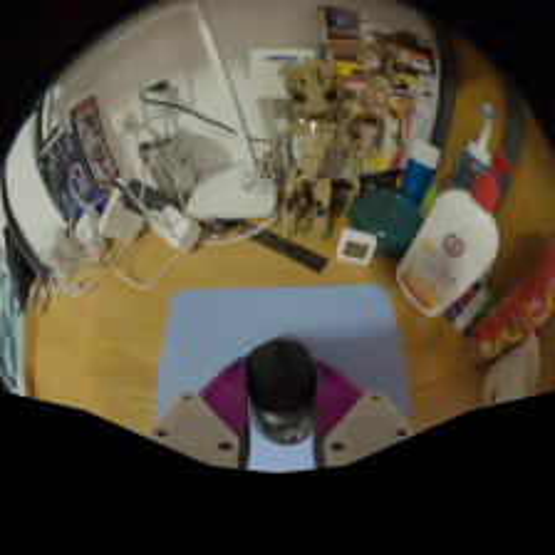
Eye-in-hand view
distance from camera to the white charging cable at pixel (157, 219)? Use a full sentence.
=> From the lens, the white charging cable at pixel (157, 219) is about 28.3 cm away.
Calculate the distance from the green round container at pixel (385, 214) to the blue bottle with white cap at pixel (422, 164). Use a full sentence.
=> Measured in 3D, the distance from the green round container at pixel (385, 214) to the blue bottle with white cap at pixel (422, 164) is 10.8 cm.
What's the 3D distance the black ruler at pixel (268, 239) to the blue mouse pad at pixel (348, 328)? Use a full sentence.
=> The distance from the black ruler at pixel (268, 239) to the blue mouse pad at pixel (348, 328) is 15.6 cm.
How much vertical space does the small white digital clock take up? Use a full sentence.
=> The small white digital clock rises 4.3 cm from the work surface.
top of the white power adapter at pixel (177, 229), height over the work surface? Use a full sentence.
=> Measured up from the work surface, the highest point of the white power adapter at pixel (177, 229) is at 4.3 cm.
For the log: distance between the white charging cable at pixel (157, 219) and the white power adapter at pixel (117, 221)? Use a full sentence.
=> The segment joining the white charging cable at pixel (157, 219) and the white power adapter at pixel (117, 221) has a length of 7.3 cm.
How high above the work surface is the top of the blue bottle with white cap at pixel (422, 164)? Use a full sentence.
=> The top of the blue bottle with white cap at pixel (422, 164) is 13.0 cm above the work surface.
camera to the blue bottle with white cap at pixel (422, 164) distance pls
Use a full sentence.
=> The depth of the blue bottle with white cap at pixel (422, 164) is 23.4 cm.
